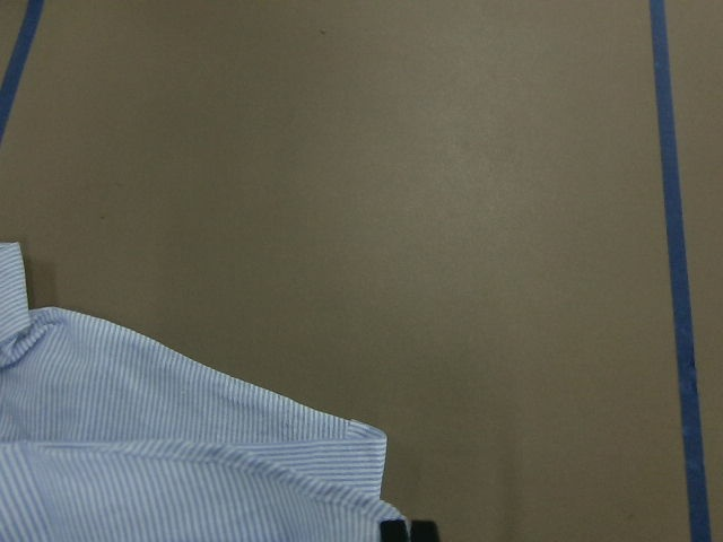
Operator: How far from the camera would you say the surface at (211,130) is? No need to be exact.
Robot: The estimated depth of the surface at (211,130) from the camera is 31 centimetres.
Operator: How far from the camera would you say the surface at (340,192) is? No need to be exact.
Robot: The estimated depth of the surface at (340,192) from the camera is 30 centimetres.
Operator: How far from the camera would you say the surface at (651,522) is? No need to be exact.
Robot: The estimated depth of the surface at (651,522) from the camera is 25 centimetres.
